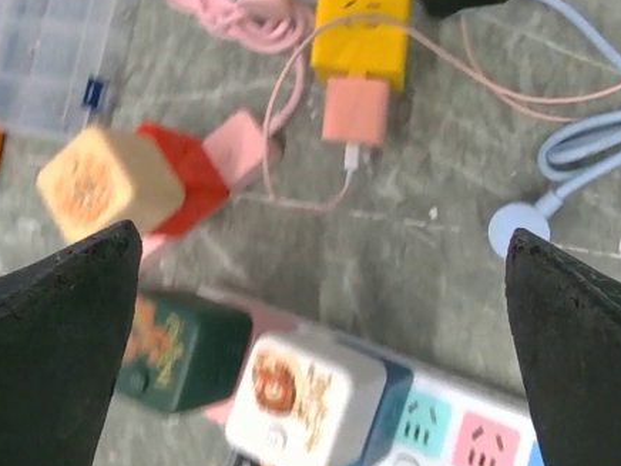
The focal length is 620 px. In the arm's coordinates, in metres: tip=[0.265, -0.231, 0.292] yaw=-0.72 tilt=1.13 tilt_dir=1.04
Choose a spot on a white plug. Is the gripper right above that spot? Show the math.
White plug: pixel (304, 398)
Spot straight below the gripper: (504, 275)
Error right in the picture ≈ -0.072 m
Error up in the picture ≈ -0.060 m
Picture right, in the arm's axes = (cos(yaw), sin(yaw)) = (cos(-0.72), sin(-0.72)) = (0.752, -0.659)
Picture up, in the arm's axes = (-sin(yaw), cos(yaw)) = (0.659, 0.752)
Move = error right × picture right + error up × picture up = -0.072 × (0.752, -0.659) + (-0.060) × (0.659, 0.752) = (-0.094, 0.002) m
Goal = tip + move = (0.265, -0.231) + (-0.094, 0.002) = (0.171, -0.229) m
Distance to move = √((-0.094)² + 0.002²) = 0.094 m
Lined up (within 0.02 m)? 0.094 ≥ 0.02, so no
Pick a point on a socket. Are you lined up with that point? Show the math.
Socket: pixel (465, 445)
Spot straight below the gripper: (504, 275)
Error right in the picture ≈ -0.023 m
Error up in the picture ≈ -0.101 m
Picture right, in the arm's axes = (cos(yaw), sin(yaw)) = (cos(-0.72), sin(-0.72)) = (0.752, -0.659)
Picture up, in the arm's axes = (-sin(yaw), cos(yaw)) = (0.659, 0.752)
Move = error right × picture right + error up × picture up = -0.023 × (0.752, -0.659) + (-0.101) × (0.659, 0.752) = (-0.084, -0.061) m
Goal = tip + move = (0.265, -0.231) + (-0.084, -0.061) = (0.181, -0.292) m
Distance to move = √((-0.084)² + (-0.061)²) = 0.104 m
Lined up (within 0.02 m)? 0.104 ≥ 0.02, so no
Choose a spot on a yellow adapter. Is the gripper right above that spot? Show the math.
Yellow adapter: pixel (361, 32)
Spot straight below the gripper: (504, 275)
Error right in the picture ≈ -0.072 m
Error up in the picture ≈ 0.151 m
Picture right, in the arm's axes = (cos(yaw), sin(yaw)) = (cos(-0.72), sin(-0.72)) = (0.752, -0.659)
Picture up, in the arm's axes = (-sin(yaw), cos(yaw)) = (0.659, 0.752)
Move = error right × picture right + error up × picture up = -0.072 × (0.752, -0.659) + 0.151 × (0.659, 0.752) = (0.045, 0.161) m
Goal = tip + move = (0.265, -0.231) + (0.045, 0.161) = (0.310, -0.070) m
Distance to move = √(0.045² + 0.161²) = 0.167 m
Lined up (within 0.02 m)? 0.167 ≥ 0.02, so no
